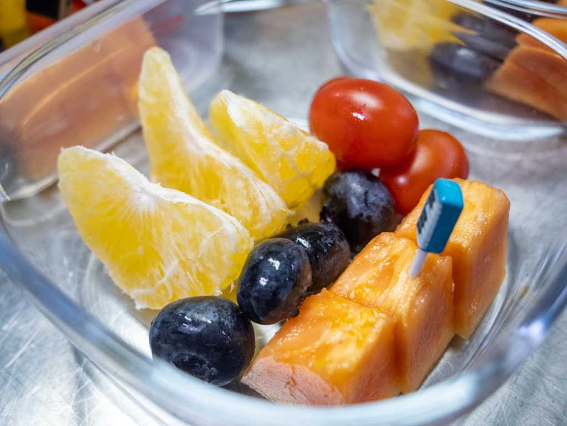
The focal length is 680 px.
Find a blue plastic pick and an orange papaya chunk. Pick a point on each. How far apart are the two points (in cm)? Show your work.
Blue plastic pick: pixel (436, 221), depth ≈ 12.2 cm
Orange papaya chunk: pixel (473, 250), depth ≈ 14.4 cm
Difference across the image ≈ 1.4 cm
Depth difference = 14.4 - 12.2 = 2.2 cm
Straight-line distance = sqrt(difference across the image^2 + depth difference^2) = sqrt(1.4^2 + 2.2^2) = 2.6 cm
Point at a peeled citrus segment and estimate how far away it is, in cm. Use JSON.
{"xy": [149, 230], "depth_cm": 15.2}
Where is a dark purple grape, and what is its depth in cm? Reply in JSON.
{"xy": [204, 338], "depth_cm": 13.3}
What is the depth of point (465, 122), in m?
0.217
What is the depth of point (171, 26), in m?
0.216
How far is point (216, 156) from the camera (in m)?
0.162
